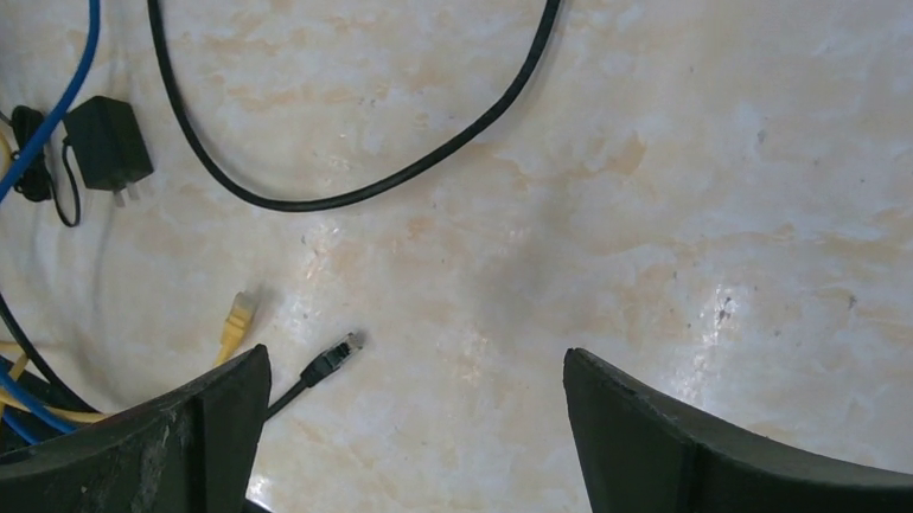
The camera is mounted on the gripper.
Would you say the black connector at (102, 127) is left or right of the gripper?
That's left.

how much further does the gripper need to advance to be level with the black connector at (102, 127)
That'd be 19.6 cm.

